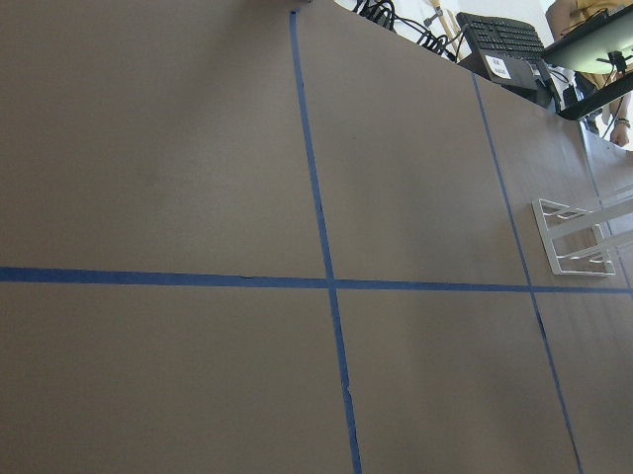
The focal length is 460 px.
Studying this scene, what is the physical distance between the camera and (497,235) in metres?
0.69

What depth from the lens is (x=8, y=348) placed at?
0.948 feet

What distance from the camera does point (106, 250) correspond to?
1.130 feet

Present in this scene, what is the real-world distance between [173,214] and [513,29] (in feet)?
4.07

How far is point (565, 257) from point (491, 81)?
399 mm

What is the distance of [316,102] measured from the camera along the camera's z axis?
21.34 inches

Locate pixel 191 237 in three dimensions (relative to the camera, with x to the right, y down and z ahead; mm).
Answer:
(-106, -2, 390)

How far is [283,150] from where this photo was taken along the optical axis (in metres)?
0.48

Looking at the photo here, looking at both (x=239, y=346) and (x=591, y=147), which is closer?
(x=239, y=346)

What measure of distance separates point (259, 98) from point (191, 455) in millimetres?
346

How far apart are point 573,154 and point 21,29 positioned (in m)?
1.02

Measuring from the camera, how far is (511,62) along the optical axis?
105.5cm

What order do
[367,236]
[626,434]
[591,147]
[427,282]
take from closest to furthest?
[367,236] → [427,282] → [626,434] → [591,147]

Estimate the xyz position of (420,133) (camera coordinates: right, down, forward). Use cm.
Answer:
(14.8, -15.1, 65.7)

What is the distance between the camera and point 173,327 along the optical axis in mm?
356

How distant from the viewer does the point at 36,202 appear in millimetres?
326

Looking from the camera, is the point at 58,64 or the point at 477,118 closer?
the point at 58,64

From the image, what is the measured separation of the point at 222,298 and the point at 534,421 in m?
0.46

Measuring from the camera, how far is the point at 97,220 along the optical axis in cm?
34.7

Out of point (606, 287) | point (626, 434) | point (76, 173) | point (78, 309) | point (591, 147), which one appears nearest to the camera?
point (78, 309)

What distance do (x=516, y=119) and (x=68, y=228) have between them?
2.660ft

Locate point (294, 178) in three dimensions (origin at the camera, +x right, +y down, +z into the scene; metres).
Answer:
(-0.024, -0.064, 0.482)

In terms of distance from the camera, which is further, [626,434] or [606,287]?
[606,287]
